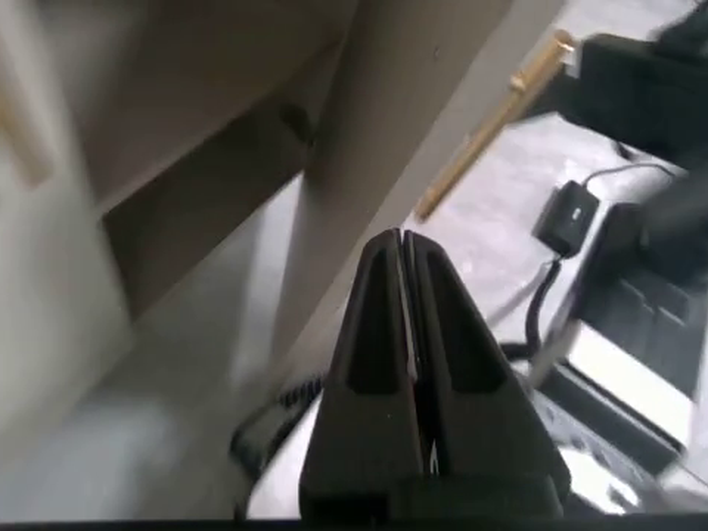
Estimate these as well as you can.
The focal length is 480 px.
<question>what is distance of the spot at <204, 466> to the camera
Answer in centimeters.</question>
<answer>71.5 cm</answer>
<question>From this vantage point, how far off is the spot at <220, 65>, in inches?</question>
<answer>19.8 in</answer>
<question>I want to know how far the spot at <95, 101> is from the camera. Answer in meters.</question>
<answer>0.442 m</answer>
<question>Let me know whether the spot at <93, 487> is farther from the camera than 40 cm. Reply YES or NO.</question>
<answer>YES</answer>
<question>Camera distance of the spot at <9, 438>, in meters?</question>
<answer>0.509 m</answer>
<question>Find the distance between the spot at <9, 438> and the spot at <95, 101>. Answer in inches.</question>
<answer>14.3 in</answer>
